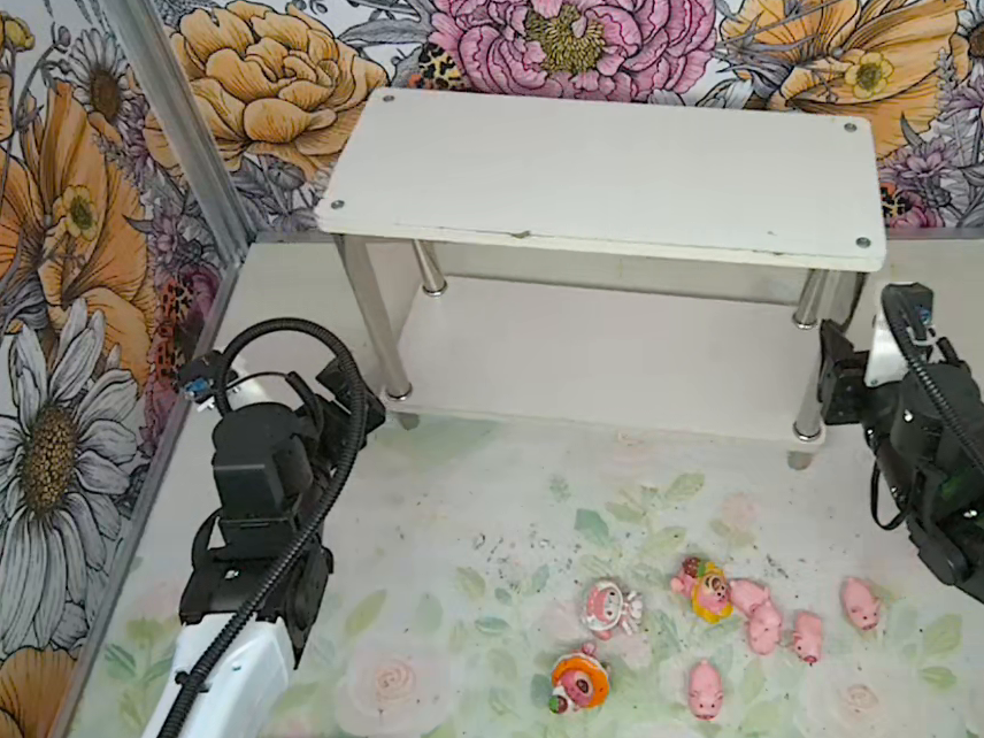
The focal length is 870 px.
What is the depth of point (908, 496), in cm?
68.8
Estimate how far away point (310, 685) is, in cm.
84.0
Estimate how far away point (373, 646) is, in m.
0.873
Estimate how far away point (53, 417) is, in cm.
85.9
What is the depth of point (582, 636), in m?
0.871
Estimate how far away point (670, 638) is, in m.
0.874
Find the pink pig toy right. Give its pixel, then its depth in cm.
(859, 601), 88.3 cm
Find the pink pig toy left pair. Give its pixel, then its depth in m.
(763, 624), 0.853 m
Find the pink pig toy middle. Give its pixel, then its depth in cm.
(809, 629), 87.7 cm
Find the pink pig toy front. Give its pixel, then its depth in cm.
(706, 690), 82.3 cm
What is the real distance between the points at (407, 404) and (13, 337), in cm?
37.4
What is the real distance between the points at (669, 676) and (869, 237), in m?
0.462
